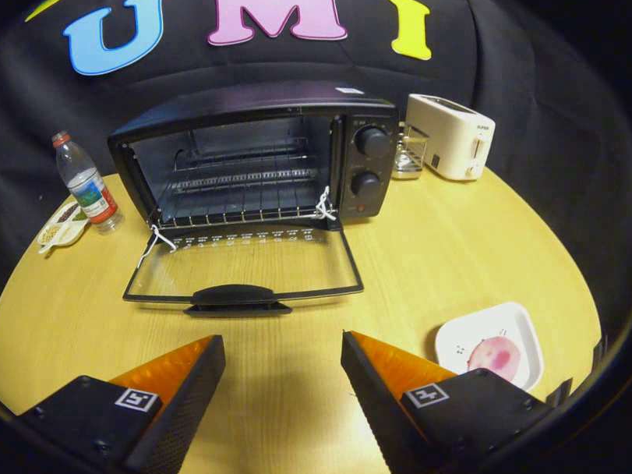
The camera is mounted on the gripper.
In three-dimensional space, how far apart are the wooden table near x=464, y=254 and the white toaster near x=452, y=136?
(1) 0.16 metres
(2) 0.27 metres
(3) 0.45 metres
2
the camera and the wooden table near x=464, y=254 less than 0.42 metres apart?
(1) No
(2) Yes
2
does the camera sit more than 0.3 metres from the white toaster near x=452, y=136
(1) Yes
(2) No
1
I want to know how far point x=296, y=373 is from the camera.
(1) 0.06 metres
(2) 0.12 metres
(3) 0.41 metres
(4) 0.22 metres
4
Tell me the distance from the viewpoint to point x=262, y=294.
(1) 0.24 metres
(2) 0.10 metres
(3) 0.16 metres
1
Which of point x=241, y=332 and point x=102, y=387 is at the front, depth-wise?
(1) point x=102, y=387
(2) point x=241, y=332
1
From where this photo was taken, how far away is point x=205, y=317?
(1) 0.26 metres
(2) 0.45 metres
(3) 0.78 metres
1
